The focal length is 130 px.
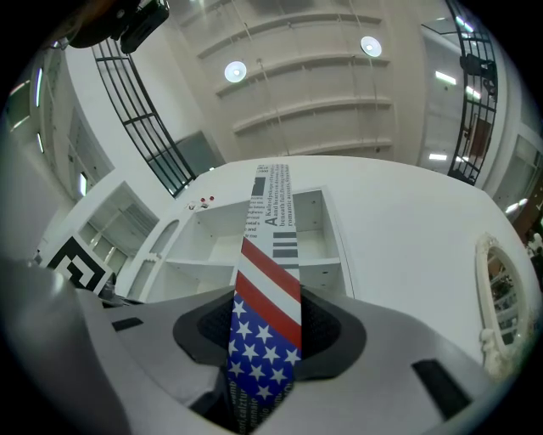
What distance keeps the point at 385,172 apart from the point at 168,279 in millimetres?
1610

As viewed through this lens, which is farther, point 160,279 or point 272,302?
point 160,279

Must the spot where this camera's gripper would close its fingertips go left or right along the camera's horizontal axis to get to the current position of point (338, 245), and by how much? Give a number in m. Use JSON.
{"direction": "right", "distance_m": 0.184}

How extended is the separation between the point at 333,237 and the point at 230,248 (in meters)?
0.593

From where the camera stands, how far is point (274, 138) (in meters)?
3.912

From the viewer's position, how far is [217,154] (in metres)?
3.279

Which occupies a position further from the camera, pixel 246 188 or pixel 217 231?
pixel 246 188

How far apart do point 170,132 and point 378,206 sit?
355.6cm

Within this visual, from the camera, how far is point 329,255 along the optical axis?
0.461 metres

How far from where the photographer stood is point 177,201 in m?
1.766

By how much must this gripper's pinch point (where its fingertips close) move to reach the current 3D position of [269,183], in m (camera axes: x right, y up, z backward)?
(0.006, 0.093, -0.028)

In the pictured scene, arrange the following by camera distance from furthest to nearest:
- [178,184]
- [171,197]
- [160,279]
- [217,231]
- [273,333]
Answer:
[178,184], [171,197], [217,231], [160,279], [273,333]

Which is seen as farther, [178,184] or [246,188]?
[178,184]

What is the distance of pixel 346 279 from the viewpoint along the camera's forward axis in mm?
246

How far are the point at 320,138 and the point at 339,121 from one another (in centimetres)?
85.8

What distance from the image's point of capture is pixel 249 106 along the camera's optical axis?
323.0cm

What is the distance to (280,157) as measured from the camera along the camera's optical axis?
5.477ft

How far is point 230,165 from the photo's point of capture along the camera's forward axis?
7.192 feet

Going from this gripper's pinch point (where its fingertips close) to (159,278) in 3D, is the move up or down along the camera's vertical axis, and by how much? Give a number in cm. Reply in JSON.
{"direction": "down", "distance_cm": 19.1}

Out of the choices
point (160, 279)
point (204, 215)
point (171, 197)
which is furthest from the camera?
point (171, 197)

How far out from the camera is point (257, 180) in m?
0.138

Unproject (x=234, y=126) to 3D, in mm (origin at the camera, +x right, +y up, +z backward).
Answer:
(-1229, 3241, -3719)

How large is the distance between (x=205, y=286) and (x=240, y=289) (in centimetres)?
67.9

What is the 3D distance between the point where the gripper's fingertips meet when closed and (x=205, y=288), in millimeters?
660

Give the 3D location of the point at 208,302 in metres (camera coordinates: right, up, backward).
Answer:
(-0.038, -0.050, -0.066)

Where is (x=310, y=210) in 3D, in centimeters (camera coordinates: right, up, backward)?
(18.2, 4.9, -56.3)

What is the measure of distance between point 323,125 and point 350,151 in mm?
1345
